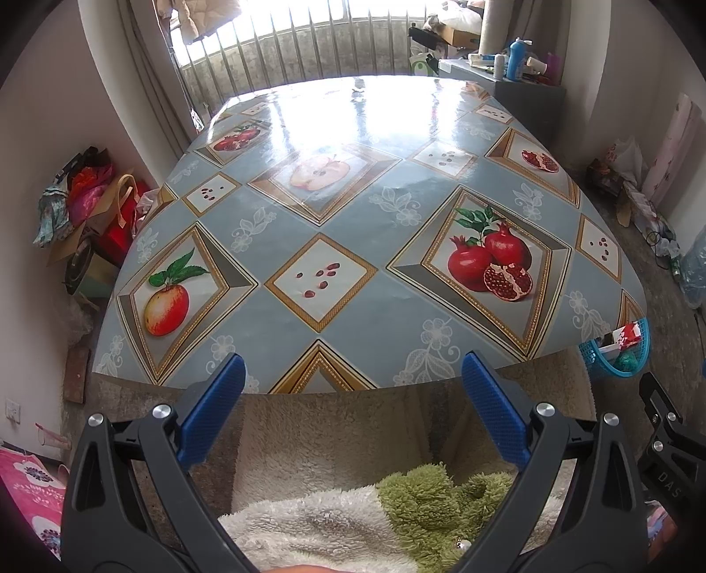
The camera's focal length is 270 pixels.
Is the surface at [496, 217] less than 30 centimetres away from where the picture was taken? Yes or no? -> Yes.
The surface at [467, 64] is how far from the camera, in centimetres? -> 80.9
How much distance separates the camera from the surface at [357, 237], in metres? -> 0.231
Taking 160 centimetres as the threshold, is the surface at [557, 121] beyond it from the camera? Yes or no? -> No.
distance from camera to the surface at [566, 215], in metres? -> 0.223
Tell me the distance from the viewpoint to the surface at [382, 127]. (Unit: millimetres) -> 338
